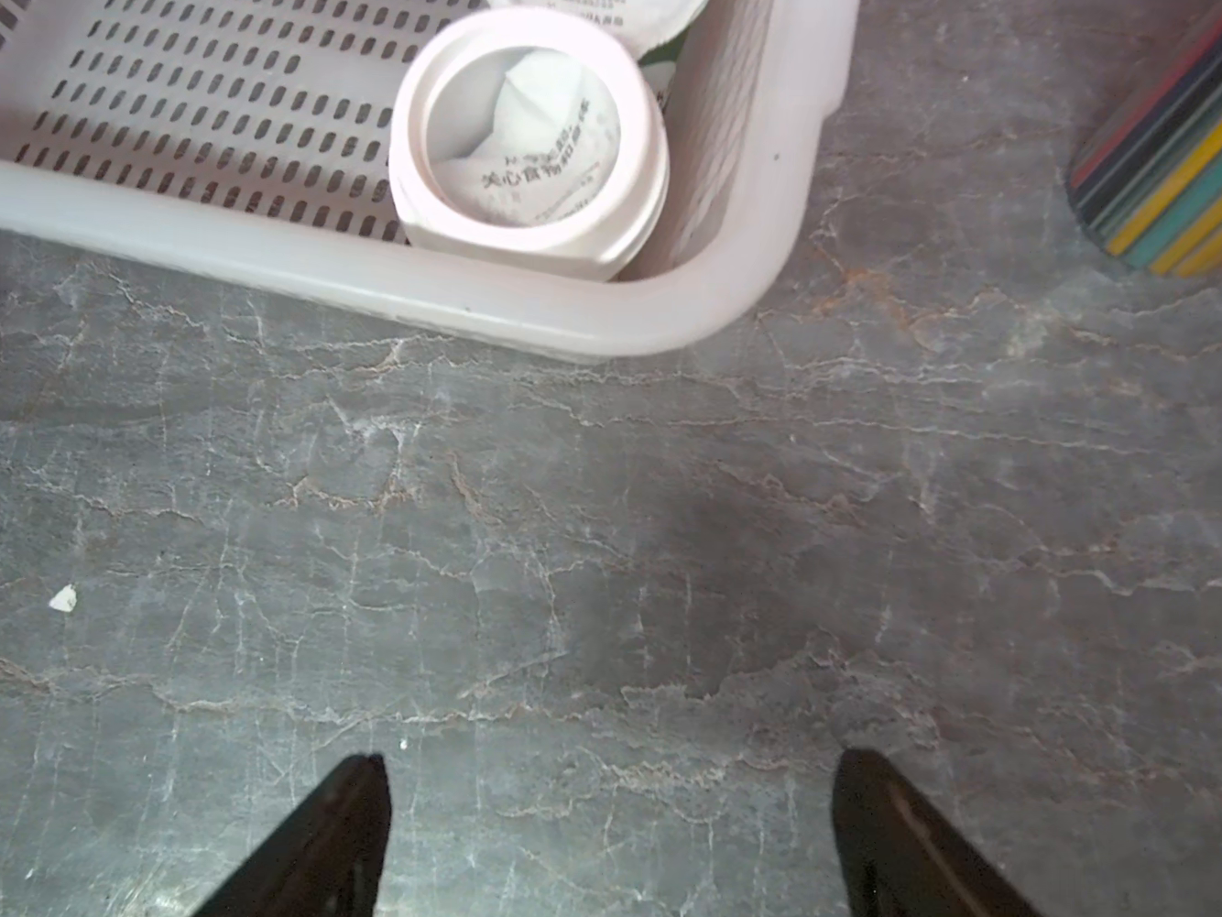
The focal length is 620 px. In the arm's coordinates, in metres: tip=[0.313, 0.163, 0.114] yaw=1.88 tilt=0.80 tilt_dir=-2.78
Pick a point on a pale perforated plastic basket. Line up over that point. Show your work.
Pale perforated plastic basket: pixel (158, 117)
Spot straight below the gripper: (620, 732)
Offset right in the picture ≈ -0.192 m
Offset up in the picture ≈ 0.217 m
Picture right, in the arm's axes = (cos(yaw), sin(yaw)) = (cos(1.88), sin(1.88)) = (-0.304, 0.953)
Picture up, in the arm's axes = (-sin(yaw), cos(yaw)) = (-0.953, -0.304)
Move = offset right × picture right + offset up × picture up = -0.192 × (-0.304, 0.953) + 0.217 × (-0.953, -0.304) = (-0.148, -0.249) m
Goal = tip + move = (0.313, 0.163) + (-0.148, -0.249) = (0.165, -0.086) m
Length of the move = √((-0.148)² + (-0.249)²) = 0.290 m
Lined up to begin with (within 0.02 m)? 0.290 ≥ 0.02, so no
